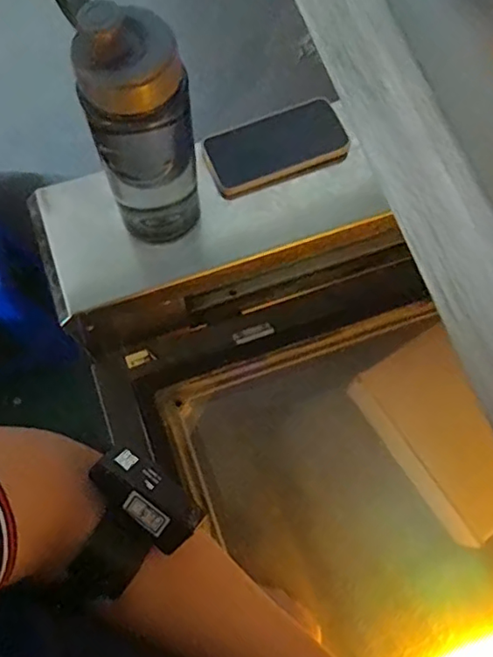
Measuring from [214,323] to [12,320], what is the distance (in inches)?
34.54

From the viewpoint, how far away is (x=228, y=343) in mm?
715

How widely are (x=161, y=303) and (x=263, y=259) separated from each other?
0.424ft

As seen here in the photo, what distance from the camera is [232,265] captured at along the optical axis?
0.628 metres

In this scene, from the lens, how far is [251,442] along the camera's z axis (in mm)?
948

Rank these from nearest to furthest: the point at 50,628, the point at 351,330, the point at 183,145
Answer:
the point at 50,628, the point at 183,145, the point at 351,330

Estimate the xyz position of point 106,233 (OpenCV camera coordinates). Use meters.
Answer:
(-0.162, -0.109, 0.637)

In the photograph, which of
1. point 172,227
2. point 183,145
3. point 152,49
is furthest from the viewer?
point 172,227

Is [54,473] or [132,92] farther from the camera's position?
[132,92]

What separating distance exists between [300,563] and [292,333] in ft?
1.388

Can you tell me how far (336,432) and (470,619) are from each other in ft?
1.044

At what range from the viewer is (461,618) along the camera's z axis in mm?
777

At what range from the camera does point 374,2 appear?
0.165 metres

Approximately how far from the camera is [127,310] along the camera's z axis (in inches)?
25.09

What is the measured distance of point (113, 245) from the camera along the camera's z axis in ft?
2.103

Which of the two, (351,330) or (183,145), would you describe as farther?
(351,330)

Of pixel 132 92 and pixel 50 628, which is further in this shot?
pixel 132 92

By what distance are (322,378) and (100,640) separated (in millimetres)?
628

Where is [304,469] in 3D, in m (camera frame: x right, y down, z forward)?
(0.098, 0.237, 0.936)

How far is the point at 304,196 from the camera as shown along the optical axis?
64.2 centimetres

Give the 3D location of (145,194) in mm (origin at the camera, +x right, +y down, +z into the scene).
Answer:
(-106, -141, 582)

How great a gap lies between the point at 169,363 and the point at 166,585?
14.62 inches

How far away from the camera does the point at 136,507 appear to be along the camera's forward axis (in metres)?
0.328
